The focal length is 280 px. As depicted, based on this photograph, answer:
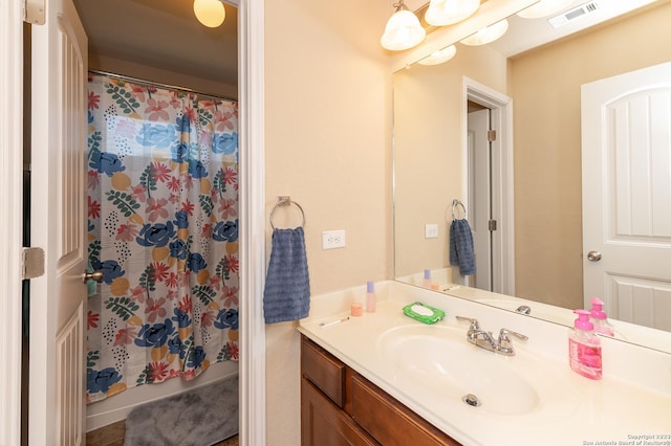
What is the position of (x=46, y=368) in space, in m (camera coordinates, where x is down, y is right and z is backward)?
(0.40, -0.79, -0.76)

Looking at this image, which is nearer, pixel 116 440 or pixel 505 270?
pixel 505 270

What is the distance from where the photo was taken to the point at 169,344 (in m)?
1.94

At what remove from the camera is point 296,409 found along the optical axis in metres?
1.19

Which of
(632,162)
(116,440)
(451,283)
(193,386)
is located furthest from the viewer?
(193,386)

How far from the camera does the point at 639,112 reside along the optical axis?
0.81 metres

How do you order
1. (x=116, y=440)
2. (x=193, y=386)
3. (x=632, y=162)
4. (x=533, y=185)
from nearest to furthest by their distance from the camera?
(x=632, y=162)
(x=533, y=185)
(x=116, y=440)
(x=193, y=386)

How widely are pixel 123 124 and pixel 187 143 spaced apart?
370 millimetres

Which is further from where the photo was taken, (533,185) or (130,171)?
(130,171)

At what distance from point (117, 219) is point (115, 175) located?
28 cm

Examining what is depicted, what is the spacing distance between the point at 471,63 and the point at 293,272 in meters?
1.16

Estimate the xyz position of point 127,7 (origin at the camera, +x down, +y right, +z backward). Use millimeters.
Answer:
(-1246, -1204, -1617)

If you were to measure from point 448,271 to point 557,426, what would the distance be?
2.51 ft

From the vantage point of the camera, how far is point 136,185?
1.84 metres

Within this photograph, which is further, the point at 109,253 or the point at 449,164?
the point at 109,253

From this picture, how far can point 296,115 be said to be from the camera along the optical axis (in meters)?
1.17

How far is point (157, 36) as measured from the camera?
188 cm

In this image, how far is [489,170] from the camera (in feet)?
3.87

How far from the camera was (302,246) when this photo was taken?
1106mm

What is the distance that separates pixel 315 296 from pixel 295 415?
50cm

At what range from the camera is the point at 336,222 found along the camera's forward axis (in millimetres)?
1281

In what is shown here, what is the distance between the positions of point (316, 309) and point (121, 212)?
58.4 inches

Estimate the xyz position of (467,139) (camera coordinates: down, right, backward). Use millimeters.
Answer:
(-377, 596, -1266)
